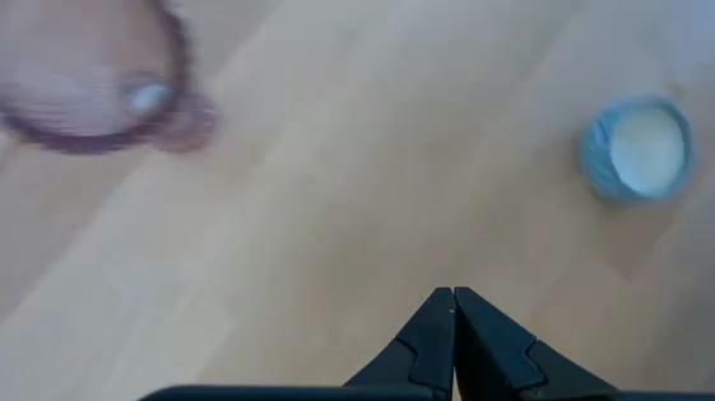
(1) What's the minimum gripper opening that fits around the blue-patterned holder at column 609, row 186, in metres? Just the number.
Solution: 0.067
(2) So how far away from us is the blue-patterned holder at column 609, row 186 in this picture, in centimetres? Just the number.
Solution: 24.6
